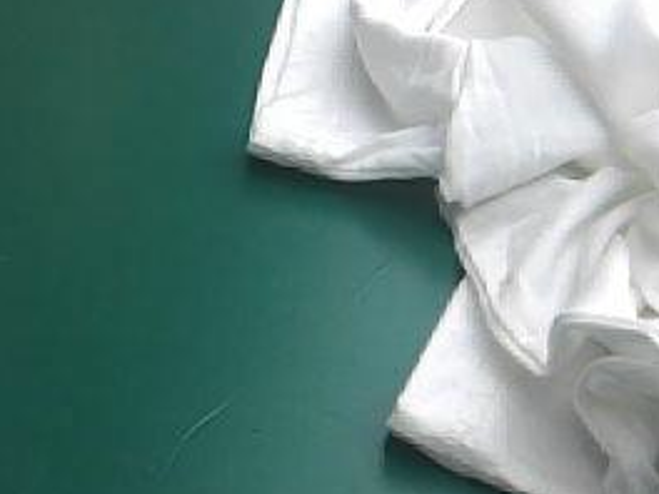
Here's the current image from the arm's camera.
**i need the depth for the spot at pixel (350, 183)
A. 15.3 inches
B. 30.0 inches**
A

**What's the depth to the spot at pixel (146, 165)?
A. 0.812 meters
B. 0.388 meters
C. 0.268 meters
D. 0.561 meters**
B

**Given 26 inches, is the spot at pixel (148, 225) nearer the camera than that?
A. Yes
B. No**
A

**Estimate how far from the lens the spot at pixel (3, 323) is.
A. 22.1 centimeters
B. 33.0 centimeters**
B

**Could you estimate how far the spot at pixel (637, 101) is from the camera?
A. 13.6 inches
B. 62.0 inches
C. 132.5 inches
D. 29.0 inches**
A

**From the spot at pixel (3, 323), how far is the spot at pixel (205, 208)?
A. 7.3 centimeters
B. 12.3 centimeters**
A

